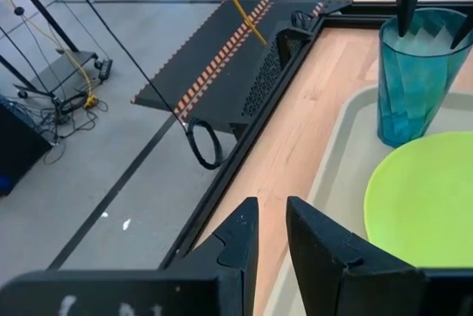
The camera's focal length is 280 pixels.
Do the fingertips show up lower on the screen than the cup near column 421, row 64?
Yes.
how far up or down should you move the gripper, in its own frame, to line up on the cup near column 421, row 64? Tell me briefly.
You'd move 0.050 m up.
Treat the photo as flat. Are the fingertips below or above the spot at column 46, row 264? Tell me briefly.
In the photo, the fingertips are above the spot at column 46, row 264.
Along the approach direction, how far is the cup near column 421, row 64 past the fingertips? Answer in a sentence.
Moving straight along its axis, the tool tip reaches the level of the cup near column 421, row 64 after 0.205 m.
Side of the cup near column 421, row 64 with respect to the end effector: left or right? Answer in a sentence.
Aligning the TCP with the cup near column 421, row 64 requires a shift to the right.
